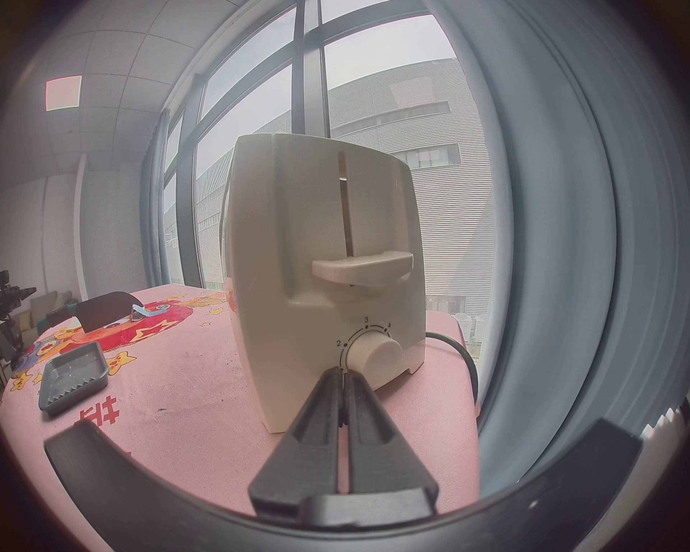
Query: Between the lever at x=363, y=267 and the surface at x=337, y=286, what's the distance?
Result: 0.8 in
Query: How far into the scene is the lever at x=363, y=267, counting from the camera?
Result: 3.0 in
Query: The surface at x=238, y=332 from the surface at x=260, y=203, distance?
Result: 2.3 in
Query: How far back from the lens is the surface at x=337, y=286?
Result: 3.6 in
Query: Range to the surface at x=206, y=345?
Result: 7.3 in
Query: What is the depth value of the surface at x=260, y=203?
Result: 2.8 in
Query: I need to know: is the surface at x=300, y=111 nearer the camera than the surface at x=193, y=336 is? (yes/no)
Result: no
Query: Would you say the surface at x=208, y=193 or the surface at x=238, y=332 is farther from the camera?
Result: the surface at x=208, y=193
